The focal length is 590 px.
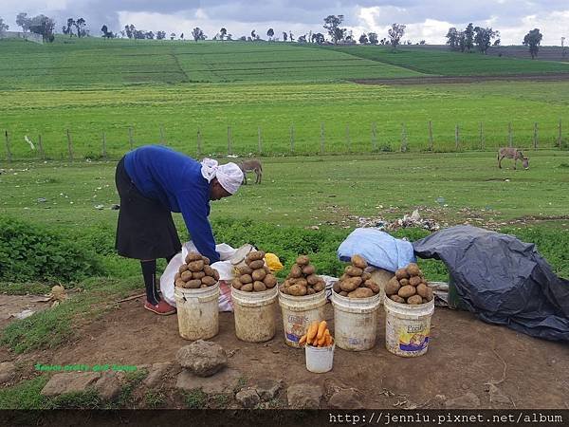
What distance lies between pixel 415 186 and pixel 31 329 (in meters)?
13.3

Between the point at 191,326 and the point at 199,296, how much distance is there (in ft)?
1.10

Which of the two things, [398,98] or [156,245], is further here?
[398,98]

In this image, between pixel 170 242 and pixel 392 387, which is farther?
pixel 170 242

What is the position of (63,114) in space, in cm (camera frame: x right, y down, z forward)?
(-1603, -718, 4253)

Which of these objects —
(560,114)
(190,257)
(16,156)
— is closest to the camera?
(190,257)

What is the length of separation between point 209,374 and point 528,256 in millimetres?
3769

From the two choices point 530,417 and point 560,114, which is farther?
point 560,114

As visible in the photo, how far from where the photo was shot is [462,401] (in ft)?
16.3

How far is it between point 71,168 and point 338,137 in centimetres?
1430

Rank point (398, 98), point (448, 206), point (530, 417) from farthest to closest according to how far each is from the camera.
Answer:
point (398, 98) > point (448, 206) > point (530, 417)

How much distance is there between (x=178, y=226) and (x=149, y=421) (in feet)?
26.8

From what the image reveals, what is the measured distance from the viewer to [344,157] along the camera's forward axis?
25828 mm

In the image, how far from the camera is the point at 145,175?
6.52 metres

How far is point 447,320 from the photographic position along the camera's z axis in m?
6.66

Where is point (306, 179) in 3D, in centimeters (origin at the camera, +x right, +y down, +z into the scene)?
(75, -113, 1977)

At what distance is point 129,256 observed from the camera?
6789 mm

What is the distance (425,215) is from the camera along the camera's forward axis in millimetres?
13547

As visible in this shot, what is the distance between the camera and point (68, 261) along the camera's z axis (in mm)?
9711

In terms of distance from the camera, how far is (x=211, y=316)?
6.22m

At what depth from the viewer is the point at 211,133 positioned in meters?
33.6

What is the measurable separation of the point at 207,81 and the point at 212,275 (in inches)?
2741

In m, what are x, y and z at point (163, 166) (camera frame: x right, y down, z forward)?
(-1.31, -0.51, 6.38)
